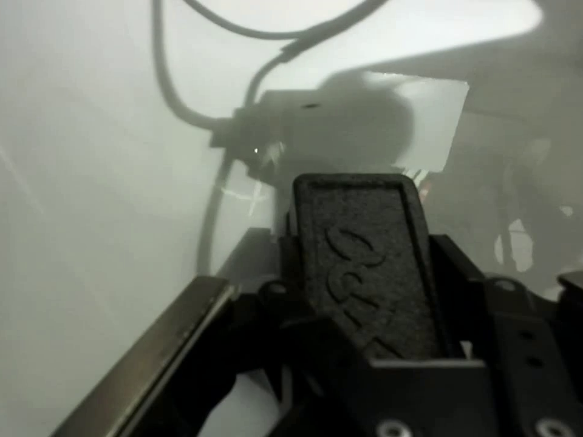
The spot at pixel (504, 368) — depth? 8.7 centimetres
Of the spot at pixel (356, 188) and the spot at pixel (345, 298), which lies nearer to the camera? the spot at pixel (345, 298)
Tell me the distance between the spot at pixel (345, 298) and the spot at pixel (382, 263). 2.0 centimetres
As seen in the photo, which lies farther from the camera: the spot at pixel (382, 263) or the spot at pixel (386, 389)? the spot at pixel (382, 263)
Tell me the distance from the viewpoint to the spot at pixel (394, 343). 13.8 centimetres
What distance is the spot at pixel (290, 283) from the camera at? 12.5 centimetres
